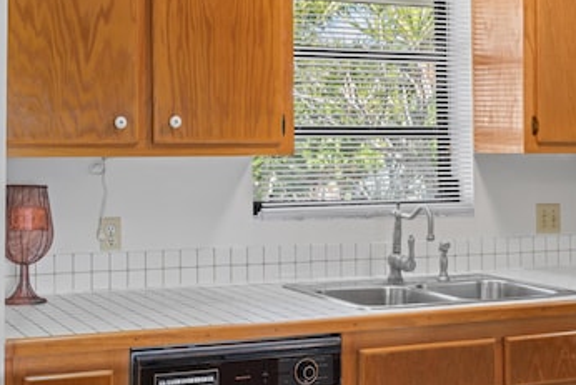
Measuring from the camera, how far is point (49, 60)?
2.71 m

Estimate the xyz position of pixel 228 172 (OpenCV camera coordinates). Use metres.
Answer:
(-0.20, -0.07, 3.35)

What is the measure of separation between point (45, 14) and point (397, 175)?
5.03 ft

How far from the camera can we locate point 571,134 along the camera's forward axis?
3490 mm

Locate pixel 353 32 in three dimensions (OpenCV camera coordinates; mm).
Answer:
(241, -587, 3594)

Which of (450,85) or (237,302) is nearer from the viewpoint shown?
(237,302)

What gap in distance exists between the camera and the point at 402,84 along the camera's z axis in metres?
3.70

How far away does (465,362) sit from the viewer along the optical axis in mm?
2948

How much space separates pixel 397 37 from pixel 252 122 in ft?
3.08

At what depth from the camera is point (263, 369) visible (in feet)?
8.70

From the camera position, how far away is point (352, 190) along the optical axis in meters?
3.61

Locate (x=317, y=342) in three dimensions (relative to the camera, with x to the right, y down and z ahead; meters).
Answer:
(0.08, 0.41, 2.72)

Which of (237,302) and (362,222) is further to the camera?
(362,222)

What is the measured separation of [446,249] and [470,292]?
0.18m

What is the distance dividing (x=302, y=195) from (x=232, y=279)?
1.34 ft

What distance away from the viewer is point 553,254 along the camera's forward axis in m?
3.92

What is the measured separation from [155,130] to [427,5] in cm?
135

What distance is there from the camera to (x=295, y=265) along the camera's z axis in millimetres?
3453

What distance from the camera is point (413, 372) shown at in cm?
287

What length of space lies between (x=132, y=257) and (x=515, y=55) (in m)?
1.50

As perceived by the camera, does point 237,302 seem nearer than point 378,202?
Yes
